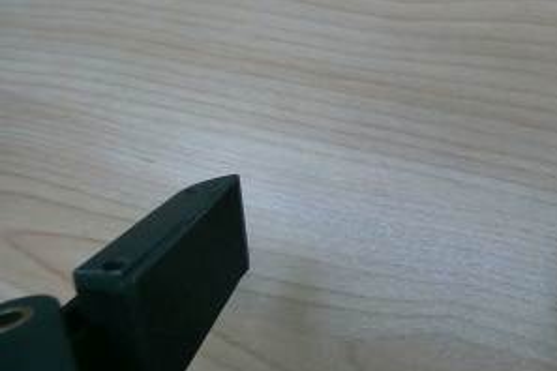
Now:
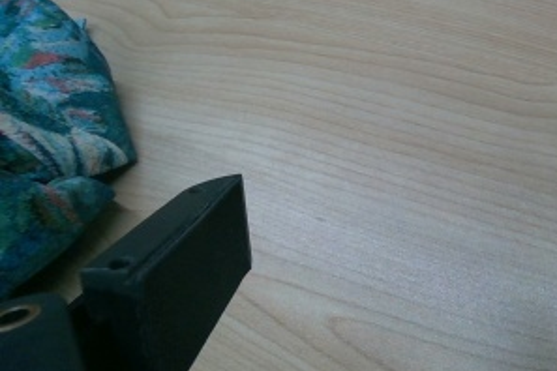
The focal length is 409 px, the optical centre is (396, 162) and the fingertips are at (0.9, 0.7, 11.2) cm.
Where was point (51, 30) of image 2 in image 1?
out of view
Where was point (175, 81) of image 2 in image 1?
out of view
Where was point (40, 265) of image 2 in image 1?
out of view
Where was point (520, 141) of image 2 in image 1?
[395, 49]
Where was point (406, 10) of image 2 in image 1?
out of view
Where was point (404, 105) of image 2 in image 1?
[260, 19]
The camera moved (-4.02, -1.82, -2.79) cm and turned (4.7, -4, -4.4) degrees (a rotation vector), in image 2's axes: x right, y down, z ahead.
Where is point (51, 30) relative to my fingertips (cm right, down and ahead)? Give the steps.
Same point in image 1: out of view, so can't triangulate
Estimated depth ≈ 18.2 cm
Right of the camera ≈ -15.5 cm
Down from the camera ≈ -5.9 cm
Offset = (right, down, depth) − fingertips = (-15.5, -5.9, 18.2) − (0.9, 0.7, 11.2) = (-16.4, -6.6, 7.0) cm
If I closed now, would that point be between the fingertips? no
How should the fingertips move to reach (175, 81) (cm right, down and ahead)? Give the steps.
Same point in image 1: out of view, so can't triangulate
Estimated depth ≈ 21.2 cm
Right of the camera = (x − centre x) × depth ÷ focal length = (175 − 396) × 21.2 ÷ 409 = -11.5 cm
Down from the camera = (y − centre y) × depth ÷ focal length = (81 − 162) × 21.2 ÷ 409 = -4.2 cm
Offset = (right, down, depth) − fingertips = (-11.5, -4.2, 21.2) − (0.9, 0.7, 11.2) = (-12.4, -4.9, 10.0) cm
If I closed now, would that point be between the fingertips? no
